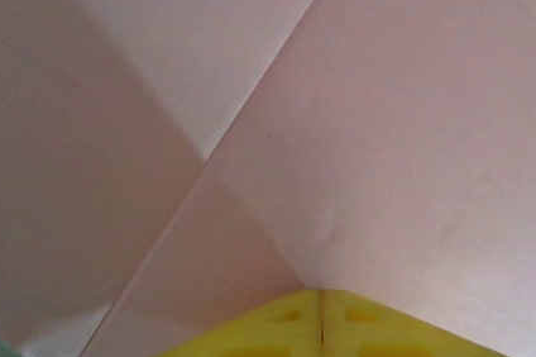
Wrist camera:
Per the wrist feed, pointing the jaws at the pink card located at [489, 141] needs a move up.
